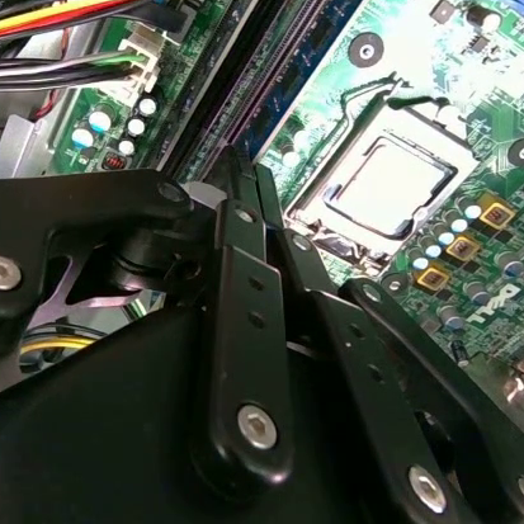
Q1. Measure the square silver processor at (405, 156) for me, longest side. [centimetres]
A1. I'd guess 7.2 cm.

